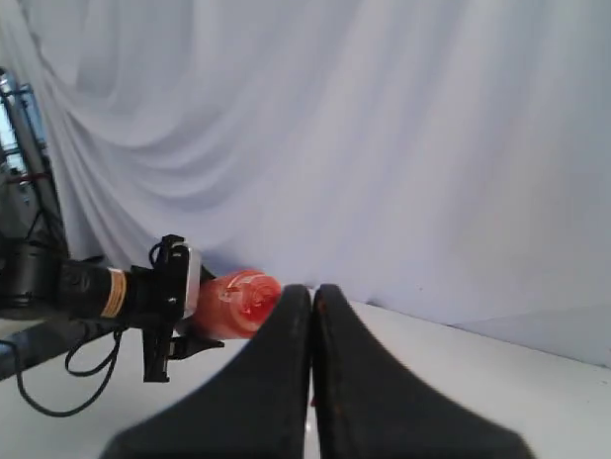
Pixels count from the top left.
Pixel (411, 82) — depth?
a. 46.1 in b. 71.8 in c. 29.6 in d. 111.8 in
c. 29.6 in
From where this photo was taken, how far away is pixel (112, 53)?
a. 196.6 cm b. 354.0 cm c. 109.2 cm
c. 109.2 cm
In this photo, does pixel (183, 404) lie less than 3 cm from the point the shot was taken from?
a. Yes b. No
b. No
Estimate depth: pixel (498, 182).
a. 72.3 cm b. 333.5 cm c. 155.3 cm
a. 72.3 cm
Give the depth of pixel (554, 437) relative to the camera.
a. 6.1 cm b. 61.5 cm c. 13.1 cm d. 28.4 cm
b. 61.5 cm
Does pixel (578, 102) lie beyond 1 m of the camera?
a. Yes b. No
b. No
